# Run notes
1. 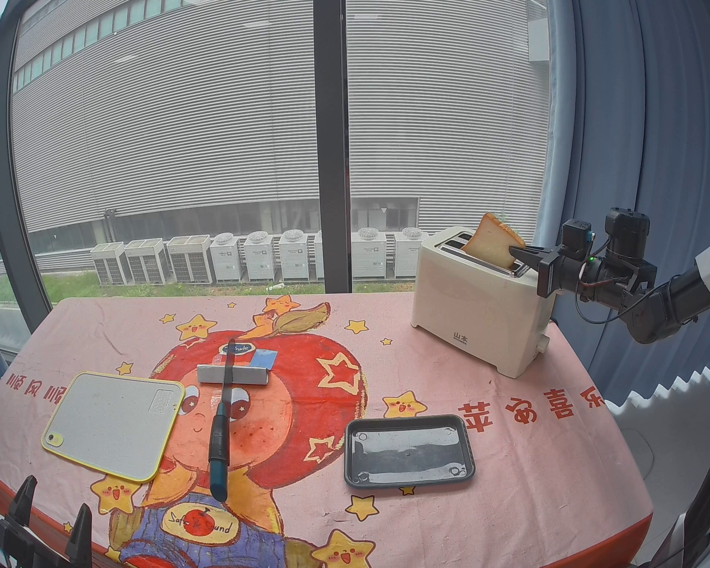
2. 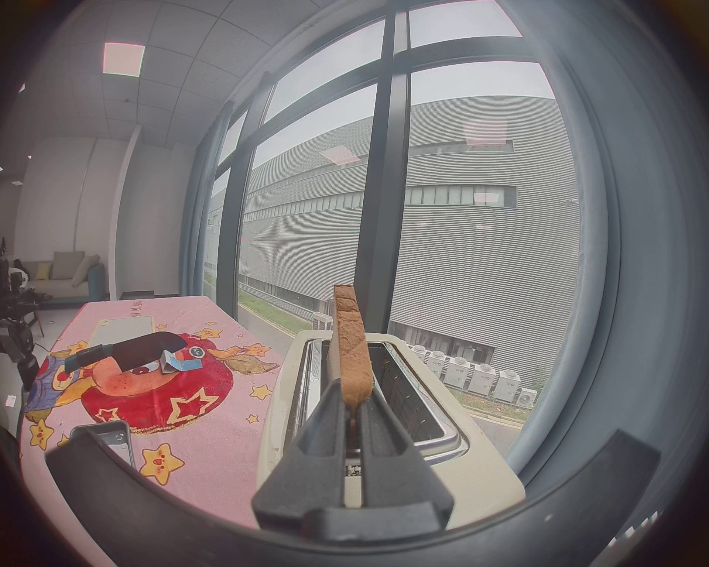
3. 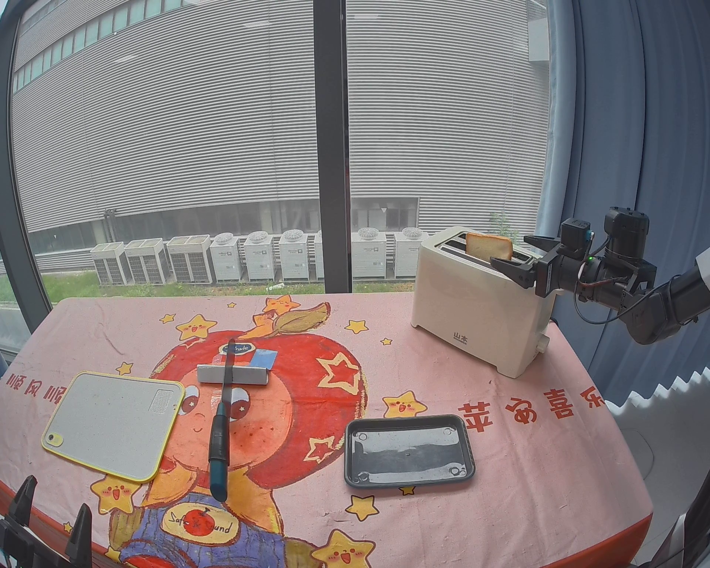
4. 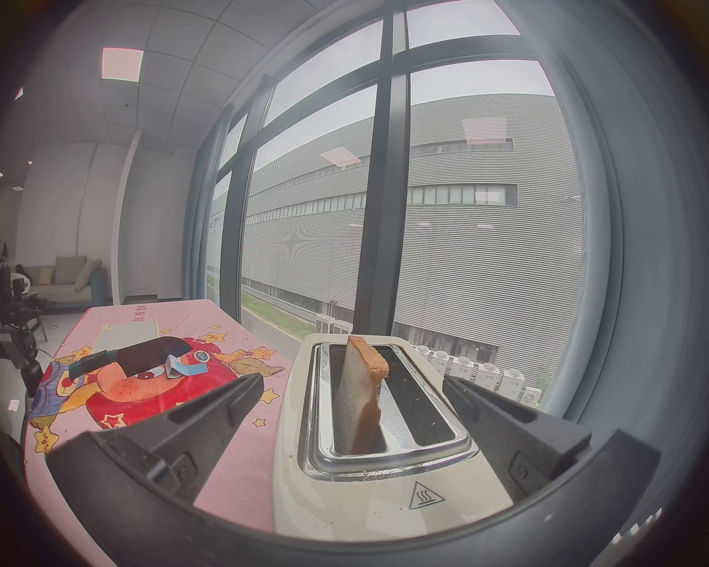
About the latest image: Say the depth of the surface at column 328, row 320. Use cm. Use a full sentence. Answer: The surface at column 328, row 320 lies at roughly 88.1 centimetres from the camera.
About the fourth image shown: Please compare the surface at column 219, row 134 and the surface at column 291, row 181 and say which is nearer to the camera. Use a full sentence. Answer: Of the surface at column 291, row 181 and the surface at column 219, row 134, the one nearer the lens is the surface at column 291, row 181.
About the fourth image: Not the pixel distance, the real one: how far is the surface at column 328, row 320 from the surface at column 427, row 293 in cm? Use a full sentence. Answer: The direct distance between the surface at column 328, row 320 and the surface at column 427, row 293 works out to 47.6 centimetres.
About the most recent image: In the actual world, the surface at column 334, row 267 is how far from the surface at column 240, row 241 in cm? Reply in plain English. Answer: Straight-line distance, the surface at column 334, row 267 to the surface at column 240, row 241: 115.7 centimetres.
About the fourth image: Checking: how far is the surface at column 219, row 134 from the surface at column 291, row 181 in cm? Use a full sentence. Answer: From the surface at column 219, row 134 to the surface at column 291, row 181 it is 171.5 centimetres.
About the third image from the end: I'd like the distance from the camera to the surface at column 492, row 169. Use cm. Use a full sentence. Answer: The surface at column 492, row 169 appears at a camera distance of 44.8 centimetres.
